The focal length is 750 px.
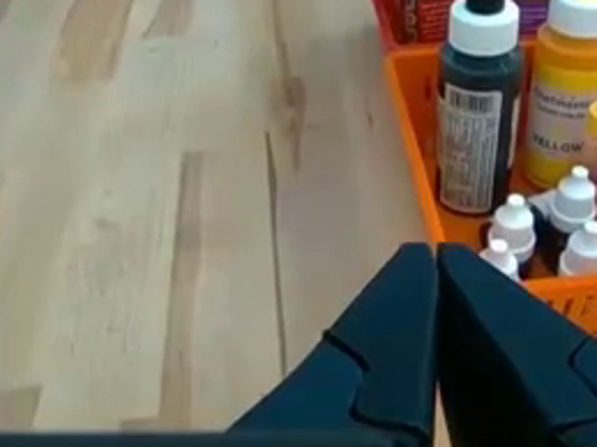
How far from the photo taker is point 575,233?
263 mm

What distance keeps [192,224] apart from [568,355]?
0.292 m

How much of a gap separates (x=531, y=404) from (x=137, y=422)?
23.4 cm

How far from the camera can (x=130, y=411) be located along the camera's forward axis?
282 mm

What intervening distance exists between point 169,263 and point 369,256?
0.286 ft

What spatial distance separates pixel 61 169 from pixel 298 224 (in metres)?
0.131

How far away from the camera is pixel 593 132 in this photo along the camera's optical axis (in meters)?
0.281

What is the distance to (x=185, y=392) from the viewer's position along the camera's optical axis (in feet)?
0.940

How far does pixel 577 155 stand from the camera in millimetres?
318

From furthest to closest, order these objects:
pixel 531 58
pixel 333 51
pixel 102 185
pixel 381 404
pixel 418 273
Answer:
1. pixel 333 51
2. pixel 102 185
3. pixel 531 58
4. pixel 418 273
5. pixel 381 404

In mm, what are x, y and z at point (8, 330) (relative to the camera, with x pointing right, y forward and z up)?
(-115, 316, -42)

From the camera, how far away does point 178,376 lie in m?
0.292

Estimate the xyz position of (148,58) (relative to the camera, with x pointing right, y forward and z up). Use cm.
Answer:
(-9.1, 46.6, 10.2)

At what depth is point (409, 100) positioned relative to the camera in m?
0.348

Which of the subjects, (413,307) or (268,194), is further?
(268,194)

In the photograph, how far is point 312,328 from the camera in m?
0.302

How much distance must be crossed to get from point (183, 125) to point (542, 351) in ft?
1.168

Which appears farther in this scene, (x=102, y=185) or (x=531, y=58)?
(x=102, y=185)

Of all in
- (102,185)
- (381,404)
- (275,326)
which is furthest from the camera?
(102,185)

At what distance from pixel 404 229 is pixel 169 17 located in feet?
0.845

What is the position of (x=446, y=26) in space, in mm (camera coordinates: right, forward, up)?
(77, 377, 102)

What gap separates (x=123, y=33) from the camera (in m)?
0.493
